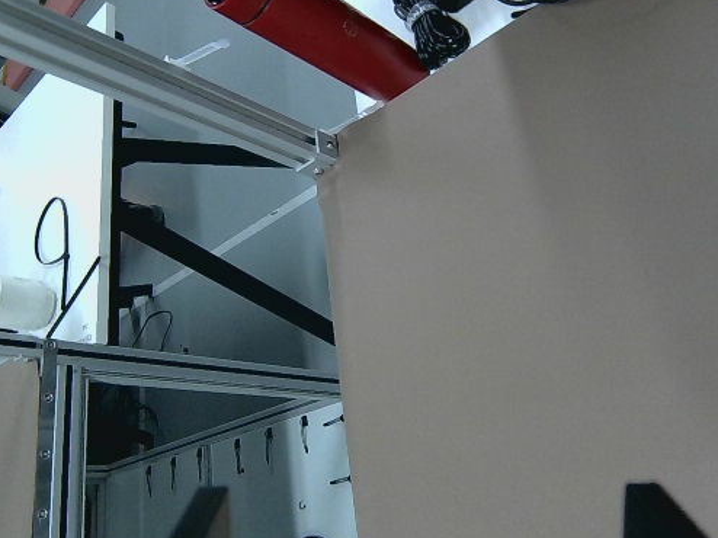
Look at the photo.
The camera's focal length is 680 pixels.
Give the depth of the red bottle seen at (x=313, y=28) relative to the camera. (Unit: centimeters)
60.9 centimeters

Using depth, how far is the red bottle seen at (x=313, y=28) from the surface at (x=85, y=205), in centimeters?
69.2 centimeters

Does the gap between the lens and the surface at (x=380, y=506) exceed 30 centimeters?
yep

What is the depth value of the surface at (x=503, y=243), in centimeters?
53.4 centimeters

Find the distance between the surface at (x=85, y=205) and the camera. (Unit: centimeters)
114.7 centimeters

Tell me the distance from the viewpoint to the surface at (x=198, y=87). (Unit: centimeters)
59.9 centimeters

